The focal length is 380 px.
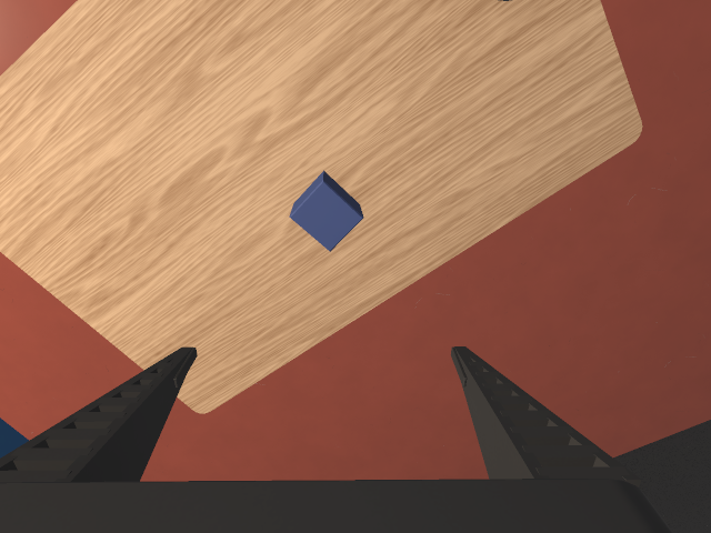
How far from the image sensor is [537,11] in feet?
1.226

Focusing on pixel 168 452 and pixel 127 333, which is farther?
pixel 168 452

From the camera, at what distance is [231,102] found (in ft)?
1.276

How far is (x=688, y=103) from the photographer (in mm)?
419

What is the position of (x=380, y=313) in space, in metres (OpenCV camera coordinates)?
(0.033, 0.062, 0.502)

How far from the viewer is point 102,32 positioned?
14.10 inches

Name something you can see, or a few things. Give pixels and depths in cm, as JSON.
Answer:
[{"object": "block", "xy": [327, 211], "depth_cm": 38.3}]

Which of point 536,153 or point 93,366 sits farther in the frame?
point 93,366

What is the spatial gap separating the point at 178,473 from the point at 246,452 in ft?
0.377

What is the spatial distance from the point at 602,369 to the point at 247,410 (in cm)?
52.6

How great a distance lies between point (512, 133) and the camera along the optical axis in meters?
0.419

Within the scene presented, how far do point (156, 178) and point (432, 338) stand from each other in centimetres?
39.1

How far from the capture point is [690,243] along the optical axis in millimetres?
489

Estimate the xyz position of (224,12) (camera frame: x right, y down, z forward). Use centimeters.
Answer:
(-12.2, -23.8, 35.8)

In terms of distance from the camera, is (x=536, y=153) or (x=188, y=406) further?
(x=188, y=406)

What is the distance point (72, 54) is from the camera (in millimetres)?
364

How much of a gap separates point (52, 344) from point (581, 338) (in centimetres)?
70.9

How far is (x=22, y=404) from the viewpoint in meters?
0.524
